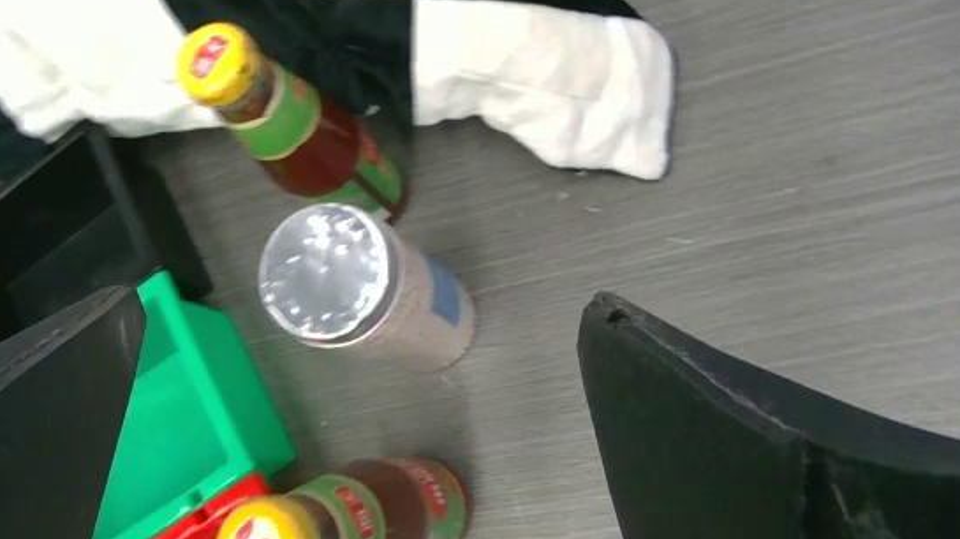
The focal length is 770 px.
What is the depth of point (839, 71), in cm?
39.6
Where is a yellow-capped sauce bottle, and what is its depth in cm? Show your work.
Pixel: (307, 140)
Edges: (263, 166), (318, 93)
Span in the image = sqrt((318 - 263)**2 + (166 - 93)**2) = 91 px
Real span ~ 4.2 cm
Depth = focal length * real span / span in the image = 770 * 4.2 / 91 = 35.5 cm
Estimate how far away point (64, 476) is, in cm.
11.4
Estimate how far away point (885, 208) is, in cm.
37.1
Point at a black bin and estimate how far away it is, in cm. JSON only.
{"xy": [73, 233], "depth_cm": 53.9}
